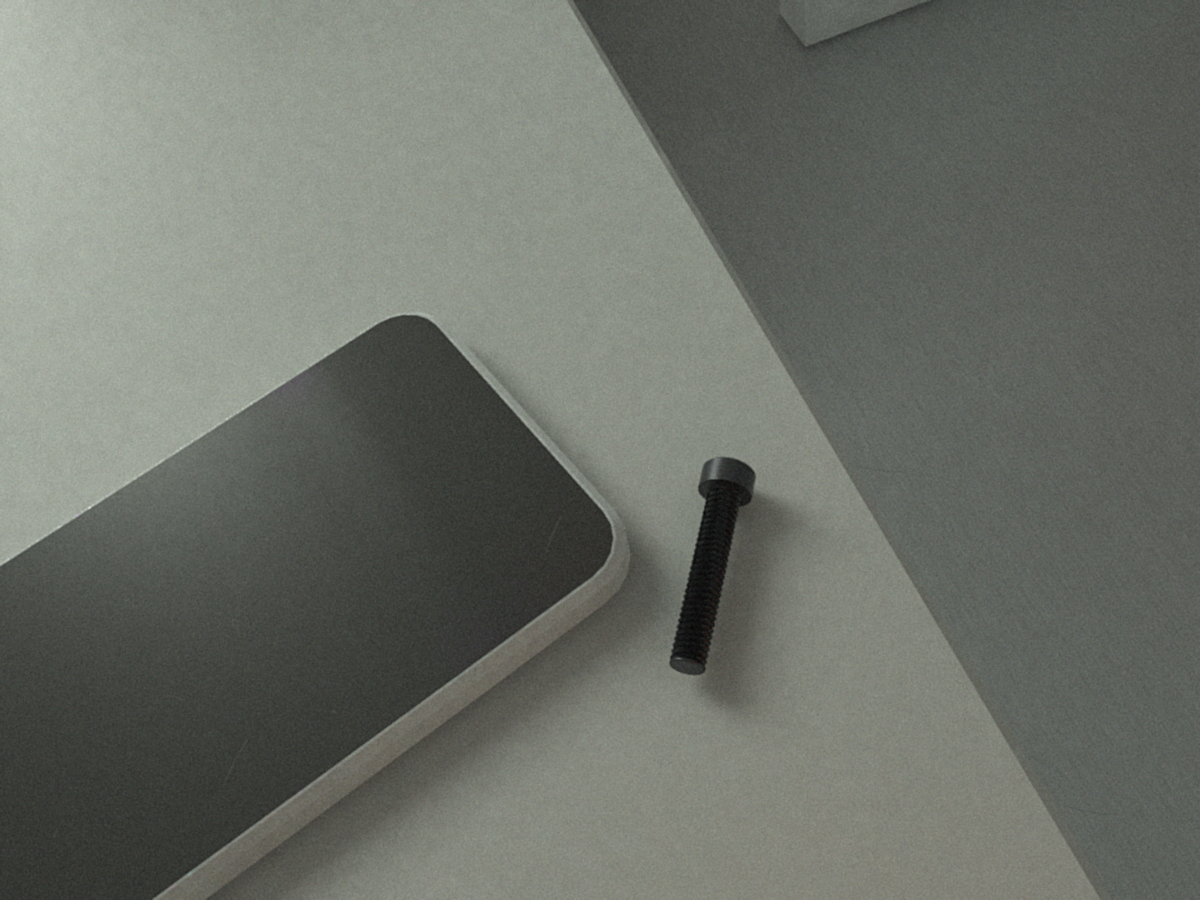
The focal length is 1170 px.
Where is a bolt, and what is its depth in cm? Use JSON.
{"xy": [710, 559], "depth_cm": 19.0}
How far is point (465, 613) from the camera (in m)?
0.190
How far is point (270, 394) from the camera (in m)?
0.222
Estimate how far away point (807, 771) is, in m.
0.176
